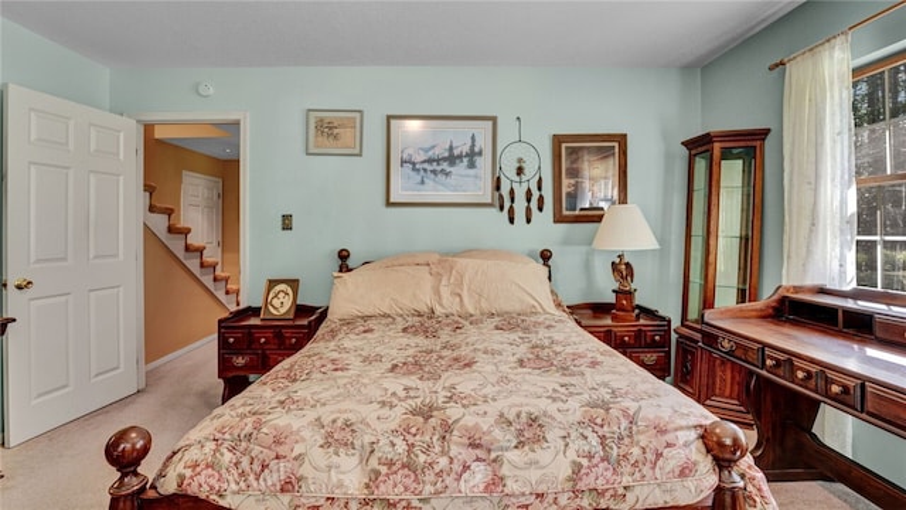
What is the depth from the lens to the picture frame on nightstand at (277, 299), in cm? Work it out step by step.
Opposite edges: (280, 278), (280, 320)
Physical span across the view: about 29.4 cm
Span in pixels = 320 - 278 = 42 px
Focal length: about 410 px
Distance = focal length * physical span / span in pixels = 410 * 29.4 / 42 = 287.0 cm
